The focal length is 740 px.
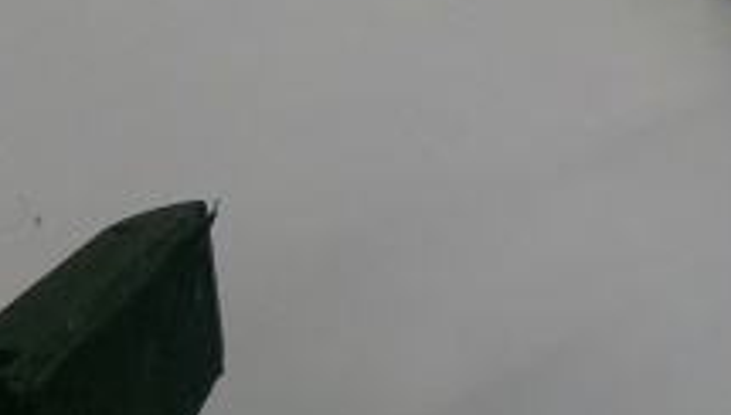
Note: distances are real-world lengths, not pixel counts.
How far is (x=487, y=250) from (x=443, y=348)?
0.037 metres

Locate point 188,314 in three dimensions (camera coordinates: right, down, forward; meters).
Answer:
(-0.020, 0.013, 0.091)

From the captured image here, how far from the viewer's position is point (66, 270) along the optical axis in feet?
0.266

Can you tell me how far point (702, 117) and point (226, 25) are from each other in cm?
18.4

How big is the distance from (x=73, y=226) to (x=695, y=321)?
17.7 cm

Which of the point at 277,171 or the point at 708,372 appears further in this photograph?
the point at 277,171

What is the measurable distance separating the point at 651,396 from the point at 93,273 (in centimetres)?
14.7

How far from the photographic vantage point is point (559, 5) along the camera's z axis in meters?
0.307

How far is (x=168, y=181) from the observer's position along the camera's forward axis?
0.232 metres

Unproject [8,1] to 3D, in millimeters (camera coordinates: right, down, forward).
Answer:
(-136, -79, 299)

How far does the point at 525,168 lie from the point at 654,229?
45 millimetres

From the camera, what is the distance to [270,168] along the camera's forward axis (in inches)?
9.31

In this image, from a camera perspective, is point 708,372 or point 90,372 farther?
point 708,372

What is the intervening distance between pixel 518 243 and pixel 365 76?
9.2 cm

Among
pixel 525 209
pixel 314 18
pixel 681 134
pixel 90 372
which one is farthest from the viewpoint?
pixel 314 18

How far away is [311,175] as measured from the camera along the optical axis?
9.25 inches

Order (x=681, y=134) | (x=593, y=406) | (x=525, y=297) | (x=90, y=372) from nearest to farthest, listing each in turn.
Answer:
(x=90, y=372)
(x=593, y=406)
(x=525, y=297)
(x=681, y=134)

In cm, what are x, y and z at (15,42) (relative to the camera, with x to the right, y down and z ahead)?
(-12.5, -6.0, 28.1)

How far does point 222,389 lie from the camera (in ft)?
0.602

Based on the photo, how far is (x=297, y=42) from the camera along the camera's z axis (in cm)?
28.5

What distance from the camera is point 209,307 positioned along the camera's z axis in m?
0.096

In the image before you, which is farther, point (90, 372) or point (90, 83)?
point (90, 83)

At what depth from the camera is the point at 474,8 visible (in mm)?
304
